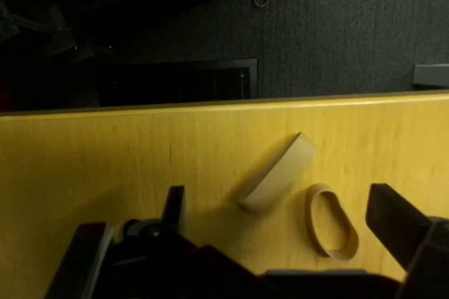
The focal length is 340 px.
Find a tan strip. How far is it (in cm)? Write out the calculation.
Pixel: (345, 252)
Opposite edges: (308, 234), (346, 213)
Span in pixels = √((346 − 308)² + (234 − 213)²) = 43 px
True span ≈ 2.7 cm
Distance = focal length × true span ÷ span in pixels = 340 × 2.7 ÷ 43 = 21.3 cm
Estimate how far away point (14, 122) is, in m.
0.199
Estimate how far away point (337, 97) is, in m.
0.208
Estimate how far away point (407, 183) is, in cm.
21.4
